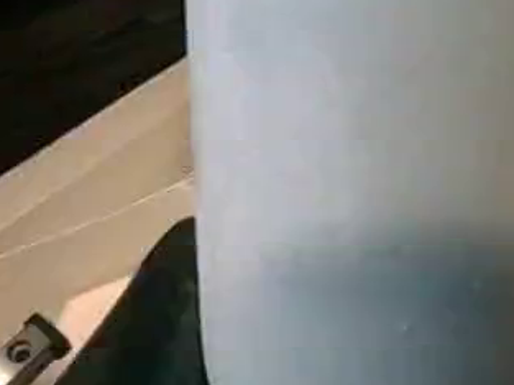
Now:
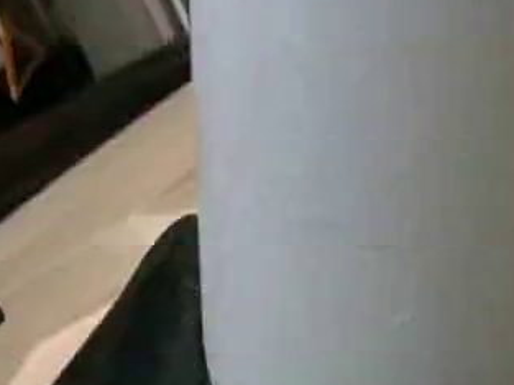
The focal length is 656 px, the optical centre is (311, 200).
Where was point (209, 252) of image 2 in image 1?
on the gripper
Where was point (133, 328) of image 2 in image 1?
on the gripper
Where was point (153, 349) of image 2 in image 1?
on the gripper
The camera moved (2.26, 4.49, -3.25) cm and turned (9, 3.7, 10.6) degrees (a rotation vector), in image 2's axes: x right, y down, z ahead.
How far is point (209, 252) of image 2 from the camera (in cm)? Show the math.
Match in image 1: it moves with the camera, so can't triangulate
Depth ≈ 7.2 cm
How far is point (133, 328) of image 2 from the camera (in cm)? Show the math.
Match in image 1: it moves with the camera, so can't triangulate
Depth ≈ 7.4 cm
